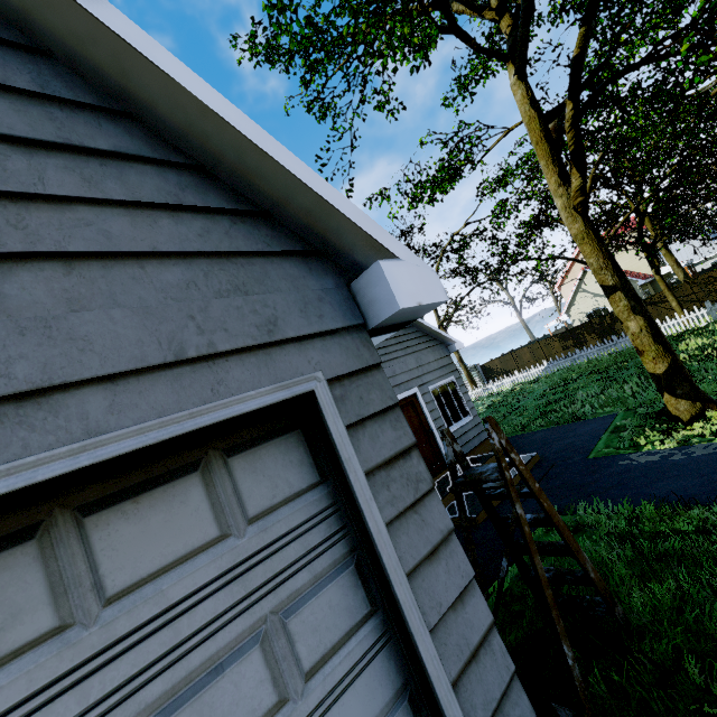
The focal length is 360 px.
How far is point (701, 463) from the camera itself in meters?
5.45

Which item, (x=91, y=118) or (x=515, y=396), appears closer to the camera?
(x=91, y=118)

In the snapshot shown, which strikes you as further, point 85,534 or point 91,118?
point 91,118

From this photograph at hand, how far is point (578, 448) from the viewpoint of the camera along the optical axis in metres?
8.09

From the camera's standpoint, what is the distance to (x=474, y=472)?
3.33 meters

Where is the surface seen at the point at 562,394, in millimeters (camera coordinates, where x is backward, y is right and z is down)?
(-14586, 8319, 1481)

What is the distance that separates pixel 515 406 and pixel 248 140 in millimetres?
17139

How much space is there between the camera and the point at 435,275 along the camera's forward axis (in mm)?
2256

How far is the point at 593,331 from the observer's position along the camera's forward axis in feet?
101

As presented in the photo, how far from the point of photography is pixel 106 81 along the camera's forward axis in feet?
5.30

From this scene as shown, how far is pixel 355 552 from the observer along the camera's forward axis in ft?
5.61

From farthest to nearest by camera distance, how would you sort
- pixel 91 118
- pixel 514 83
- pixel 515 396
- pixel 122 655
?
pixel 515 396
pixel 514 83
pixel 91 118
pixel 122 655

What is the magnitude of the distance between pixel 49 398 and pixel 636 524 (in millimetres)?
5941

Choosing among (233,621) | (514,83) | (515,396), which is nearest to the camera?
(233,621)

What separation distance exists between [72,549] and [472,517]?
6.62 metres

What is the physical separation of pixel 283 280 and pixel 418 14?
921cm

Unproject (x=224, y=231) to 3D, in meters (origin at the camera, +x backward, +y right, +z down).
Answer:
(-1.79, -0.67, -0.63)

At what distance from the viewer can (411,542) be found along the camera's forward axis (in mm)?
1761

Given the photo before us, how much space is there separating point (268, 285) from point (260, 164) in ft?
1.96

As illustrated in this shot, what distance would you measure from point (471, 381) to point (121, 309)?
2948 cm

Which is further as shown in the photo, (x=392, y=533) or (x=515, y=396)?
(x=515, y=396)

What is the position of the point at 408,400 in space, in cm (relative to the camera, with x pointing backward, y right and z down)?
(-947, 132, 111)

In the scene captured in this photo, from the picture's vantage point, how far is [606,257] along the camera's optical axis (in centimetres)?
744
